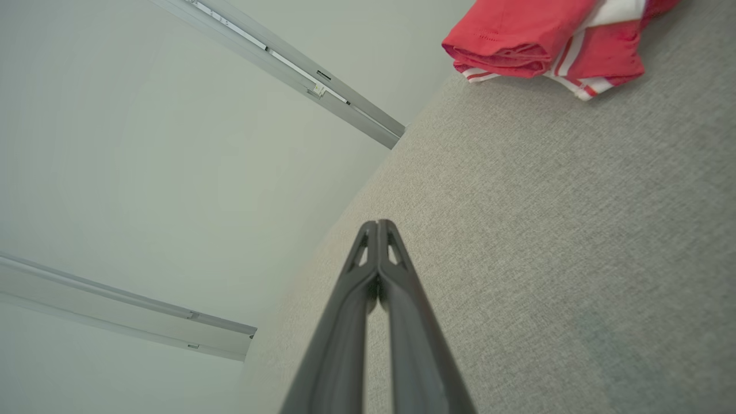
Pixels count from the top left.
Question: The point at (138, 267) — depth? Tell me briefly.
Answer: Depth: 82.8 cm.

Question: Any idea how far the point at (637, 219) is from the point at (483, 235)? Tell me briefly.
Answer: Somewhere around 8.5 cm.

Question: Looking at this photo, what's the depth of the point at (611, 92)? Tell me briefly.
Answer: About 16.4 cm.

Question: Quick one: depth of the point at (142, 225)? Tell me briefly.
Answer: 75.1 cm.

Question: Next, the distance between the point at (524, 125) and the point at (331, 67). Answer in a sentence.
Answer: I'd say 48.3 cm.

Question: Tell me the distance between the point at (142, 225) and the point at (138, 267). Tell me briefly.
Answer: roughly 16.9 cm

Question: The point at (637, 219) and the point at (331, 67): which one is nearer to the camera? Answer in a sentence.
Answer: It's the point at (637, 219).

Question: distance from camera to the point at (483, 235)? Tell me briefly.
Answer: Approximately 20.0 cm.

